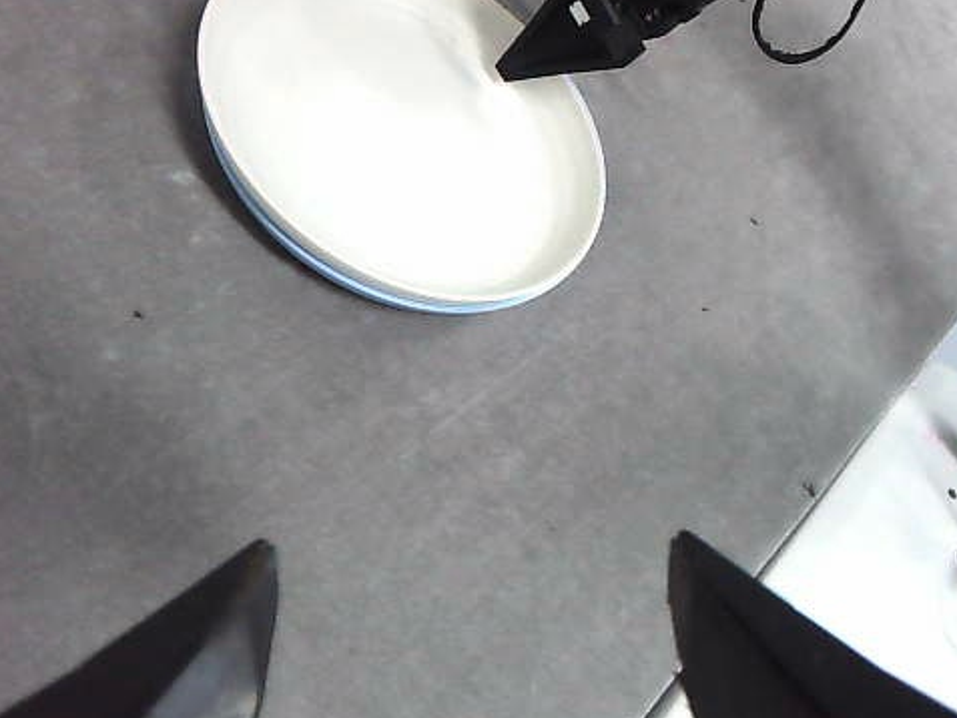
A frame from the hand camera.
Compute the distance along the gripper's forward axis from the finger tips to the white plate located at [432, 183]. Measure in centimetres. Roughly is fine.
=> 34
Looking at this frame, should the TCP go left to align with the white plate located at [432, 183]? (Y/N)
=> Y
